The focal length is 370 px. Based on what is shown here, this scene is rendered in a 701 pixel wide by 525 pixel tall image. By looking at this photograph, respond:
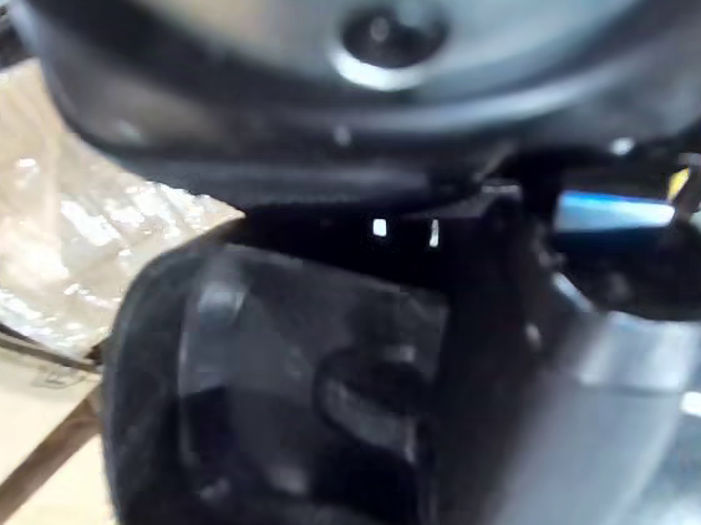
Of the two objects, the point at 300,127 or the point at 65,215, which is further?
the point at 65,215

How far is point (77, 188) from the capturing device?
216mm

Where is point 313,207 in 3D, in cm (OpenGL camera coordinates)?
(-0.7, 1.0, -7.0)

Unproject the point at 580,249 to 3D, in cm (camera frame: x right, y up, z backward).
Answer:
(3.0, 0.2, -4.7)

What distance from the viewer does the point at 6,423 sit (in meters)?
0.241

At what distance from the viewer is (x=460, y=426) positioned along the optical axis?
5.8 centimetres

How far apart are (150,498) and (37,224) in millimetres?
191

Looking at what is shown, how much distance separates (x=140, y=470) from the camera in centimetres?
7.9

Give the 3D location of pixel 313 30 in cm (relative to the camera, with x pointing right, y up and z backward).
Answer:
(-0.4, 2.6, -4.4)

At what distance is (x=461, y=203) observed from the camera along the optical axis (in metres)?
0.065

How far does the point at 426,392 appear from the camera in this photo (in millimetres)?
76

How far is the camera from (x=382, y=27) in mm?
44

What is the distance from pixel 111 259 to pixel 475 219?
24.6 cm

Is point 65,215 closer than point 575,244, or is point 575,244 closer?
point 575,244

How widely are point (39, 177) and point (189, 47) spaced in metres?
0.207

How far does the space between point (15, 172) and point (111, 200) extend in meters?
0.044

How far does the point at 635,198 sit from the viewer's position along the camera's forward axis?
0.160ft

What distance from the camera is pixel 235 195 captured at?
0.216 ft

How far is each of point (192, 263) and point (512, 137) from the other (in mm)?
60

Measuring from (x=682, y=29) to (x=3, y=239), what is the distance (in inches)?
10.52
